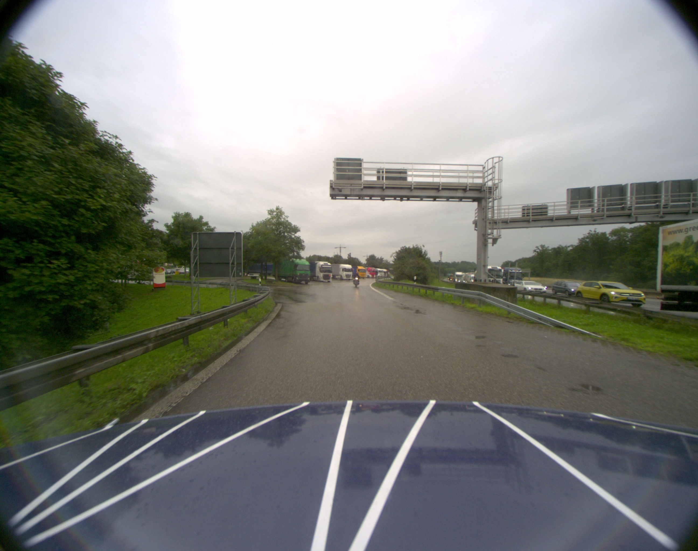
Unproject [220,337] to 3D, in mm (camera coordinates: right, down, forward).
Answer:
(-3391, 1537, 6392)

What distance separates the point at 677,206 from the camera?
17340 millimetres

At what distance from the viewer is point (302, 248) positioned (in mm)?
35581

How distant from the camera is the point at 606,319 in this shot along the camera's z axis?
27.9ft

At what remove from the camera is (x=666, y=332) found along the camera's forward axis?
6667mm

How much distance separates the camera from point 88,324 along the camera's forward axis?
5268 millimetres

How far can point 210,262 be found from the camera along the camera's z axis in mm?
12147

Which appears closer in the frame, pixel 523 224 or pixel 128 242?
pixel 128 242

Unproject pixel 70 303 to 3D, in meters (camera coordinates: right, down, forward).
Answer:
(-4.96, 0.45, 4.34)

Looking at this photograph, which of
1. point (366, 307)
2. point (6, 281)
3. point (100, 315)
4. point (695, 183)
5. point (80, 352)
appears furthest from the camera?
point (695, 183)

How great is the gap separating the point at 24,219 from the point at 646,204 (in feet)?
95.0

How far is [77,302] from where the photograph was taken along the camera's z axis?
4.42 meters

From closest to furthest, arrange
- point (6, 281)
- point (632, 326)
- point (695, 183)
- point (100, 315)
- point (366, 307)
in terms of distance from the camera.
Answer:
point (6, 281) < point (100, 315) < point (632, 326) < point (366, 307) < point (695, 183)

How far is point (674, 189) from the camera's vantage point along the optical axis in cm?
1740

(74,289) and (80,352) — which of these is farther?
(80,352)

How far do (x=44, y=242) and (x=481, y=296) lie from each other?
1217 centimetres

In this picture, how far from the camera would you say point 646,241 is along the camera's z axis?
249ft

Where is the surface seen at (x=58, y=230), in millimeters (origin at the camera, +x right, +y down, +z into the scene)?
(-4936, -808, 4148)

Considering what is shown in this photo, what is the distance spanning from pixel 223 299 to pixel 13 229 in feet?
55.2

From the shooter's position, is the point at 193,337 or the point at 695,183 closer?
the point at 193,337

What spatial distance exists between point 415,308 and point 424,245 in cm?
2781

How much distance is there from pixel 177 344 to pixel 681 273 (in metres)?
17.7

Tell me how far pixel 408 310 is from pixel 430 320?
242 centimetres
